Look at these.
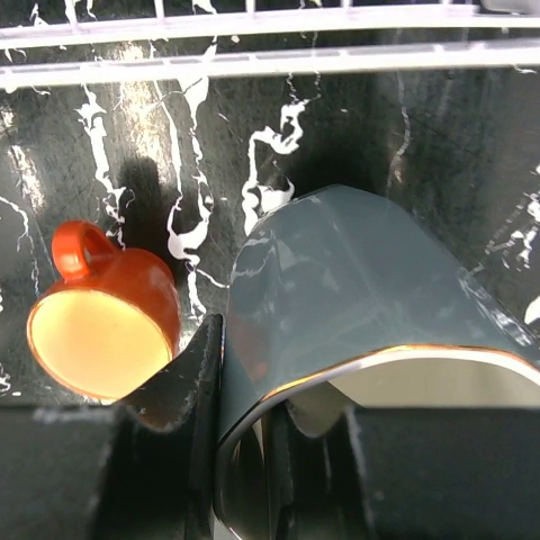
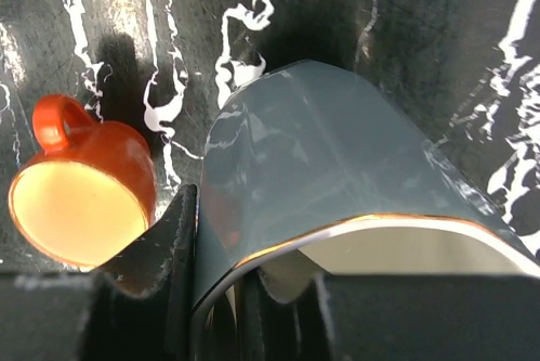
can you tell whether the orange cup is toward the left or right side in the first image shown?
left
